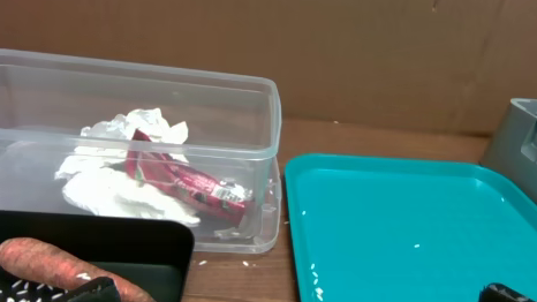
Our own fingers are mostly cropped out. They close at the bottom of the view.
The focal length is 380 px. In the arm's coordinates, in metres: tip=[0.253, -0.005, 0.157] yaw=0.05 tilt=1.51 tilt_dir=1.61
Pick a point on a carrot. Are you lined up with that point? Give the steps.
Carrot: at (75, 271)
Going straight down, the gripper lands: below the image
Offset right in the image ≈ -0.141 m
Offset up in the image ≈ 0.129 m
Image right, in the arm's axes = (cos(yaw), sin(yaw)) = (cos(0.05), sin(0.05)) = (0.999, 0.050)
Image up, in the arm's axes = (-sin(yaw), cos(yaw)) = (-0.050, 0.999)
Move = offset right × image right + offset up × image up = -0.141 × (0.999, 0.050) + 0.129 × (-0.050, 0.999) = (-0.147, 0.122) m
Target = tip + move = (0.253, -0.005) + (-0.147, 0.122) = (0.106, 0.117) m
Distance to move = √((-0.147)² + 0.122²) = 0.191 m
Lined up (within 0.02 m)? 0.191 ≥ 0.02, so no
